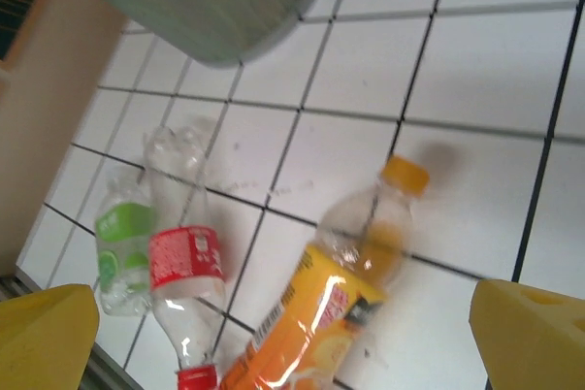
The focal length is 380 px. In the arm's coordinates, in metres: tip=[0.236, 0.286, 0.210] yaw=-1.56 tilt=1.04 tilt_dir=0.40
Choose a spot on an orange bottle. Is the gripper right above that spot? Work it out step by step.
Orange bottle: at (338, 308)
Going straight down, the gripper lands at: (453, 330)
Offset right in the picture: about -0.051 m
Offset up in the picture: about 0.013 m
Picture right, in the arm's axes = (cos(yaw), sin(yaw)) = (cos(-1.56), sin(-1.56)) = (0.011, -1.000)
Picture up, in the arm's axes = (-sin(yaw), cos(yaw)) = (1.000, 0.011)
Move = offset right * picture right + offset up * picture up = -0.051 * (0.011, -1.000) + 0.013 * (1.000, 0.011) = (0.012, 0.051) m
Goal = tip + move = (0.236, 0.286) + (0.012, 0.051) = (0.248, 0.337) m
Length of the move = sqrt(0.012^2 + 0.051^2) = 0.052 m
Lined up (within 0.02 m)? 0.052 >= 0.02, so no
